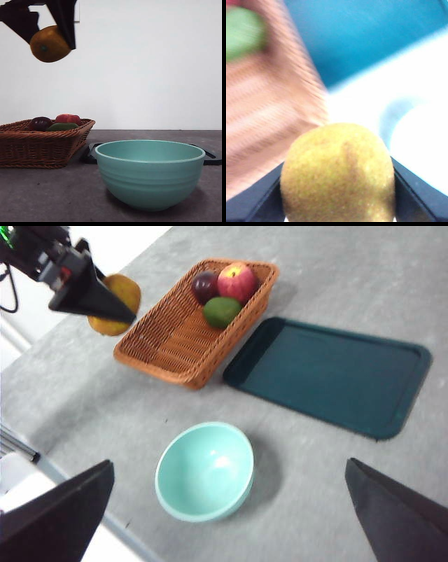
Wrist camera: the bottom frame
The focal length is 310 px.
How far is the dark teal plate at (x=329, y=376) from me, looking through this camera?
about 453 mm
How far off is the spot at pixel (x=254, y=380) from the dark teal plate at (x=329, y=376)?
about 109 mm
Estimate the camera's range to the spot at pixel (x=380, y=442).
about 378 mm
